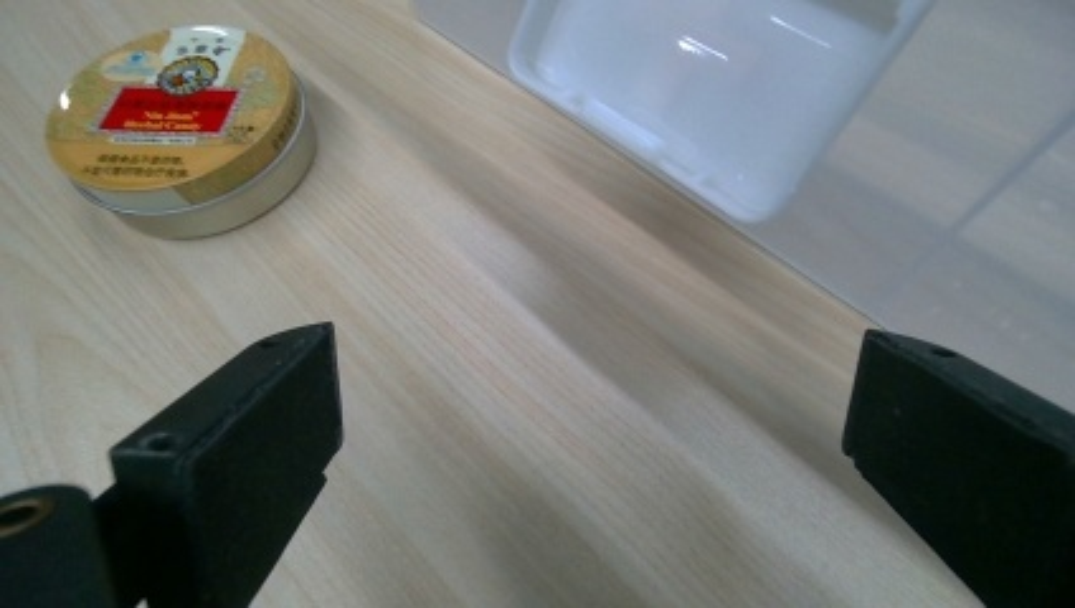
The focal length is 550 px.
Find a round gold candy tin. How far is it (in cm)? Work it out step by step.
Position in the image: (181, 135)
Opposite edges: (76, 188), (294, 79)
Apparent span = sqrt((294 - 76)^2 + (188 - 79)^2) = 244 px
Real span: about 6.6 cm
Distance from the camera = focal length * real span / apparent span = 550 * 6.6 / 244 = 14.9 cm
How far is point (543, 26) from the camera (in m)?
0.121
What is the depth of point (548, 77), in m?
0.124
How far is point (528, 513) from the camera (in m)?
0.127
